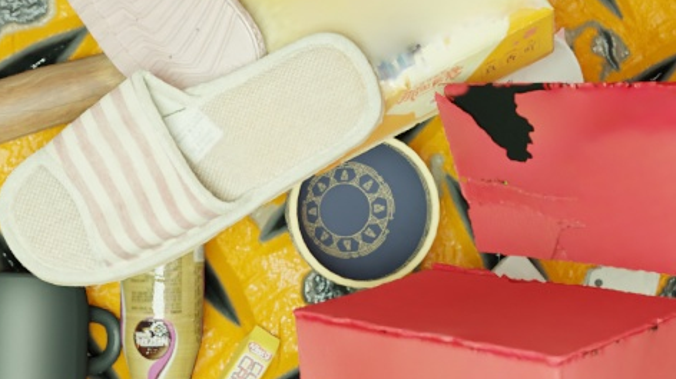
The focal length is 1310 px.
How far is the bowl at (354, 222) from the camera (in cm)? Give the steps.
Edge pixels: (299, 252), (436, 184)
Physical size: about 11.3 cm
Apparent size = sqrt((436 - 299)^2 + (252 - 184)^2) = 153 px
Distance = focal length * physical size / apparent size = 1310 * 11.3 / 153 = 96.8 cm
